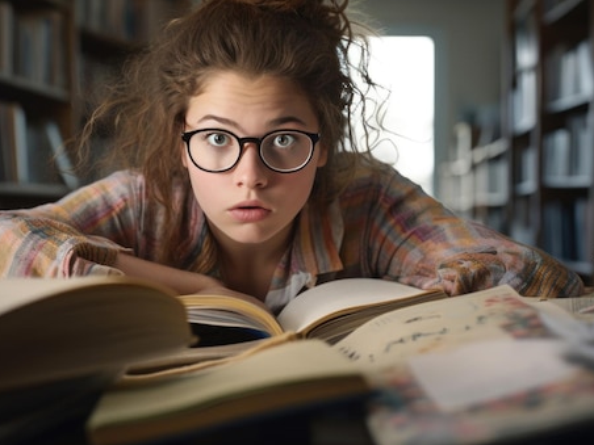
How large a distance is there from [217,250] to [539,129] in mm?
3037

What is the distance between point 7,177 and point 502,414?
2.51 meters

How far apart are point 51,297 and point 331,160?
824 mm

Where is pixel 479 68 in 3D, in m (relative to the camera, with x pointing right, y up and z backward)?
(1.78, 1.51, -7.65)

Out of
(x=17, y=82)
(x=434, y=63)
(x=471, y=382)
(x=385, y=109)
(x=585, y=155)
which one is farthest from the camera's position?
(x=434, y=63)

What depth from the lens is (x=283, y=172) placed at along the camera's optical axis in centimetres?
98

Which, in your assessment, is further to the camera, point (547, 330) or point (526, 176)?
point (526, 176)

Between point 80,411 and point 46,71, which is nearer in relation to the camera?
point 80,411

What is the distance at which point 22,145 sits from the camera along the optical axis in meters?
2.73

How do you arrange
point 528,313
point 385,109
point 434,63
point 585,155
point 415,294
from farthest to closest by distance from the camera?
1. point 434,63
2. point 585,155
3. point 385,109
4. point 415,294
5. point 528,313

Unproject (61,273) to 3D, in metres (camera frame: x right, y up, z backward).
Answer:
(-0.25, -0.06, -0.82)

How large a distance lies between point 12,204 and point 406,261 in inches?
85.7

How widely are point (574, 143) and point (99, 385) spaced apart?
3289 millimetres

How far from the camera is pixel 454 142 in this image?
7689 mm

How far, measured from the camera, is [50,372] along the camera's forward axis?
446 mm

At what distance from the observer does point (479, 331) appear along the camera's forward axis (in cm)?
52

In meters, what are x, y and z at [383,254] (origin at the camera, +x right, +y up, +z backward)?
(0.14, -0.05, -1.25)

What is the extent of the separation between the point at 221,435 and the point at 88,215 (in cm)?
76

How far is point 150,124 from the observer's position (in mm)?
1211

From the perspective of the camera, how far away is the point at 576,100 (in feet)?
11.2

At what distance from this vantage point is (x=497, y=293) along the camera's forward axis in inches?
25.4

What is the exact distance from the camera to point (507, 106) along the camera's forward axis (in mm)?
4836

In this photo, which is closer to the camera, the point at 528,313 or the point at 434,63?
the point at 528,313
